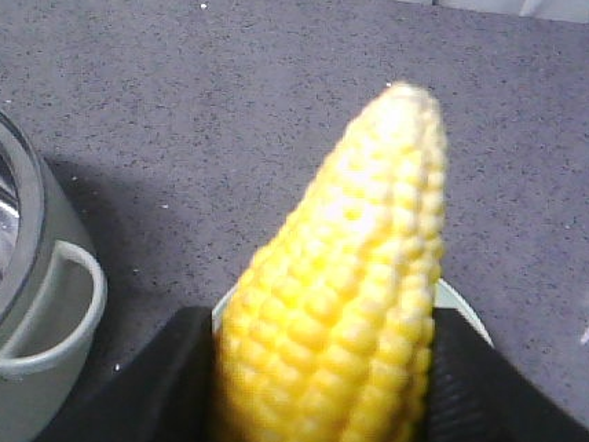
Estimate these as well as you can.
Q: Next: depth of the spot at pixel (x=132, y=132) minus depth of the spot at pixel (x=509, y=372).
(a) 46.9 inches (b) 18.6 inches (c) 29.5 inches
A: b
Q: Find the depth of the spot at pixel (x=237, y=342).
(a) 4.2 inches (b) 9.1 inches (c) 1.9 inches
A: a
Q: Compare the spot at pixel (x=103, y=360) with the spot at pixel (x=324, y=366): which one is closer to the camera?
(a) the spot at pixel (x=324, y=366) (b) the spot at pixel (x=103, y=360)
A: a
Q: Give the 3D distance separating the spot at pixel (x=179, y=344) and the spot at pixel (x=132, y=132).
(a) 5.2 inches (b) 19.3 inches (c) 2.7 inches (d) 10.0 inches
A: b
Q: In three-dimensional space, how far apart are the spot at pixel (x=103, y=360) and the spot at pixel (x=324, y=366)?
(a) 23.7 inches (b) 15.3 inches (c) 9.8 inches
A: b
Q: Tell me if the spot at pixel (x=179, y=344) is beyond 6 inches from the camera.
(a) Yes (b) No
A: b
